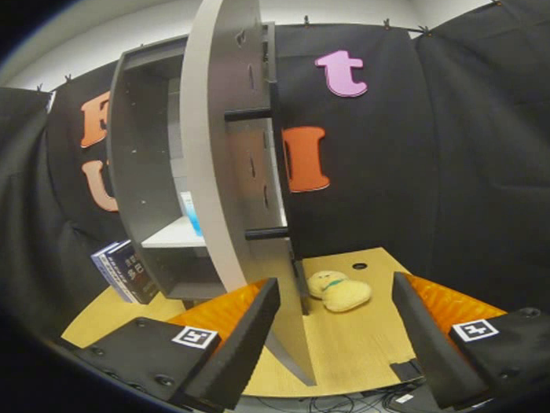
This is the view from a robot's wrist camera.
Along the camera's viewing axis, pixel 198,352 is 71 millimetres out.
Measured point to point, pixel 451,121 and pixel 196,252 are 1217 millimetres apart.
The picture puts pixel 530,192 at a depth of 580 millimetres.
Seen from the camera, pixel 404,248 lies at a depth of 1104 millimetres.
In camera coordinates, pixel 451,121 has a depth of 876 millimetres.
